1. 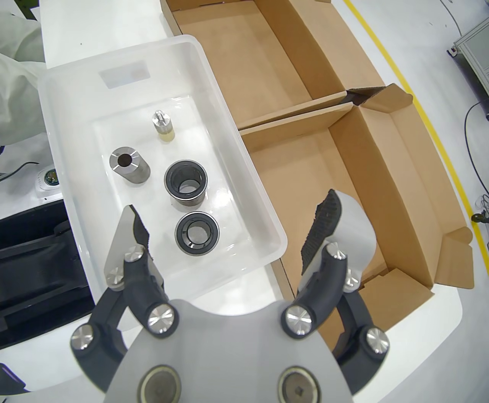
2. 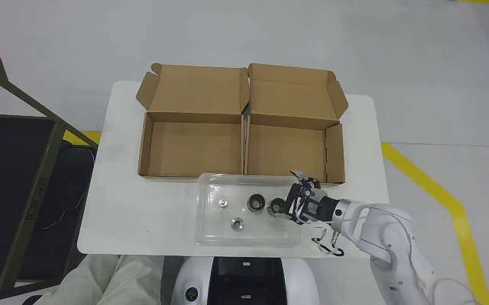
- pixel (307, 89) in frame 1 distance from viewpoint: 35.6 cm
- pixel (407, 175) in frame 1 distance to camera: 34.3 cm
